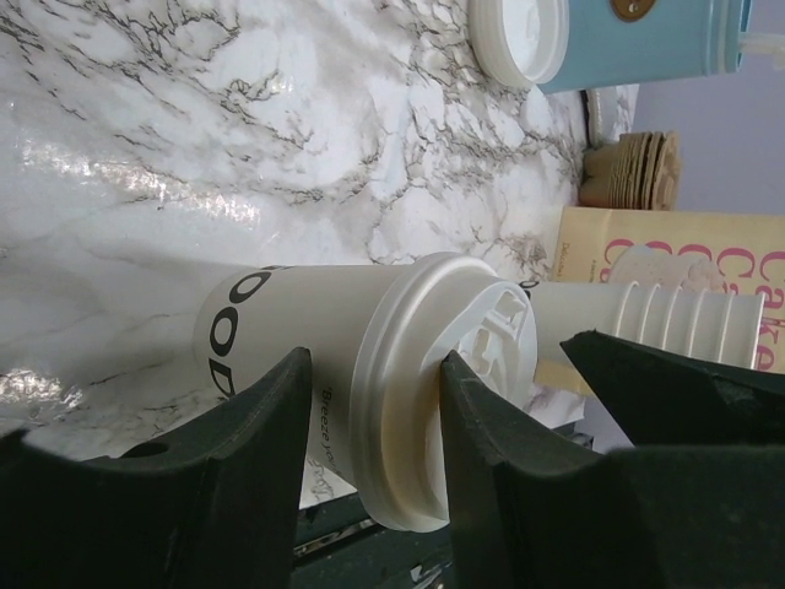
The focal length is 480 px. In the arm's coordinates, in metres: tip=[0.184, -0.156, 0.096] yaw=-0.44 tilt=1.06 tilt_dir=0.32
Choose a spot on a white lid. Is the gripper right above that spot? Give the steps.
White lid: pixel (519, 36)
Spot straight below the gripper: (230, 320)
Offset right in the image ≈ 0.254 m
Offset up in the image ≈ 0.160 m
Image right, in the arm's axes = (cos(yaw), sin(yaw)) = (cos(-0.44), sin(-0.44)) = (0.905, -0.426)
Image up, in the arm's axes = (-sin(yaw), cos(yaw)) = (0.426, 0.905)
Move = offset right × image right + offset up × image up = 0.254 × (0.905, -0.426) + 0.160 × (0.426, 0.905) = (0.298, 0.037) m
New position = tip + move = (0.184, -0.156) + (0.298, 0.037) = (0.482, -0.119) m
Length of the move = √(0.298² + 0.037²) = 0.300 m
Lined up (within 0.02 m)? 0.300 ≥ 0.02, so no
